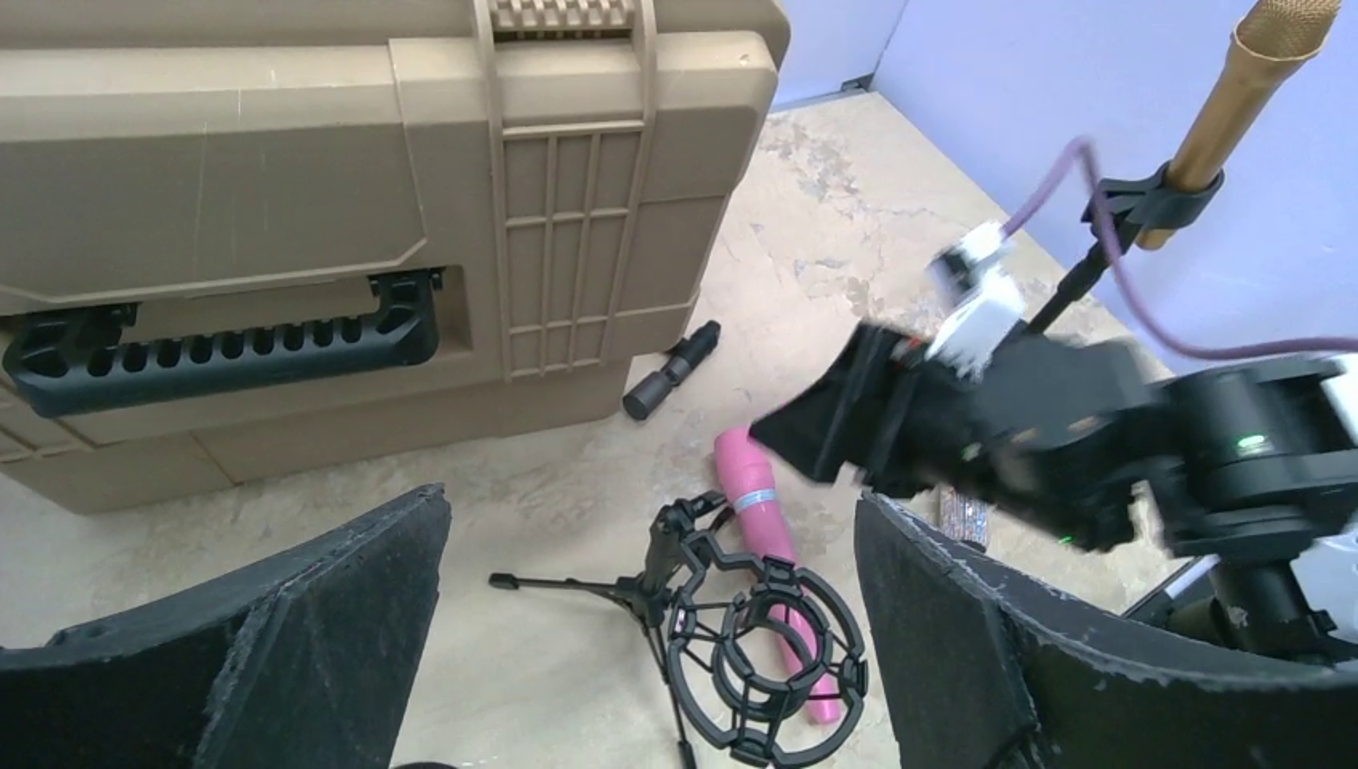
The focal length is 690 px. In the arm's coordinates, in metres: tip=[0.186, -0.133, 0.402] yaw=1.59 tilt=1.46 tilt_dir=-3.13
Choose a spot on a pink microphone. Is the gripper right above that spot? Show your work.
Pink microphone: pixel (742, 463)
Where the gripper would land: (591, 760)
Offset right in the image: about 0.104 m
Offset up in the image: about 0.216 m
Image right, in the arm's axes = (cos(yaw), sin(yaw)) = (cos(1.59), sin(1.59)) = (-0.019, 1.000)
Image up, in the arm's axes = (-sin(yaw), cos(yaw)) = (-1.000, -0.019)
Move = offset right * image right + offset up * image up = 0.104 * (-0.019, 1.000) + 0.216 * (-1.000, -0.019) = (-0.218, 0.100) m
New position = tip + move = (0.186, -0.133) + (-0.218, 0.100) = (-0.032, -0.033) m
Length of the move = sqrt((-0.218)^2 + 0.100^2) = 0.240 m
Lined up (within 0.02 m)? 0.240 >= 0.02, so no
